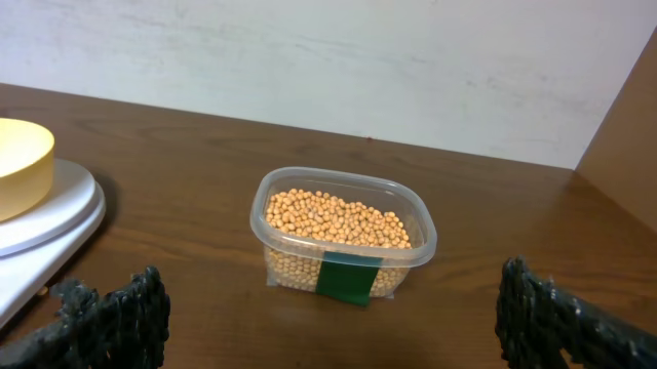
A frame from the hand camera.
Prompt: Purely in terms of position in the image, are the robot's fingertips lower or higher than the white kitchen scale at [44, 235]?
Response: lower

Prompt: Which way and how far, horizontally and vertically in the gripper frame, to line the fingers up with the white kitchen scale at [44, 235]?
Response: 22.5 centimeters to the left and 7.6 centimeters down

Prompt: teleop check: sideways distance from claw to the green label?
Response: 1.6 centimeters to the right

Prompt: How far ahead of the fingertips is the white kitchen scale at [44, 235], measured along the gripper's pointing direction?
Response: 14.8 centimeters

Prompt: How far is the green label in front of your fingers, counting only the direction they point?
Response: 14.5 centimeters

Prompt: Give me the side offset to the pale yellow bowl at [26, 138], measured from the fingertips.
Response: 27.0 centimeters to the left

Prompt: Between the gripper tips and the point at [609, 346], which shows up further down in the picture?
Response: the point at [609, 346]

